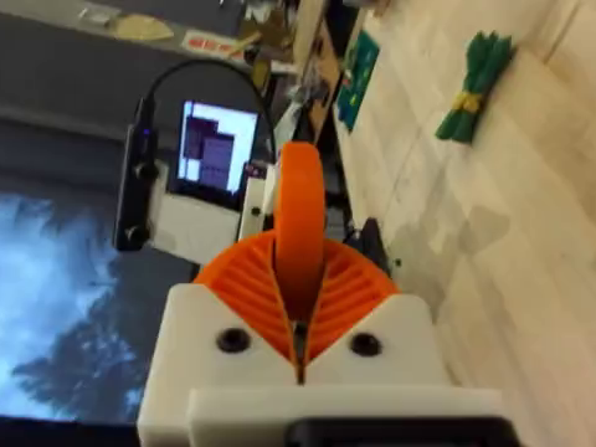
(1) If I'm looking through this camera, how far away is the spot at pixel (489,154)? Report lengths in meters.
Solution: Roughly 0.39 metres.
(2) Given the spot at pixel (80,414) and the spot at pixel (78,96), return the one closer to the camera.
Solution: It's the spot at pixel (80,414).
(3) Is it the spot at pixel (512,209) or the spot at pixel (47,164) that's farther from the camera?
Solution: Looks like the spot at pixel (47,164).
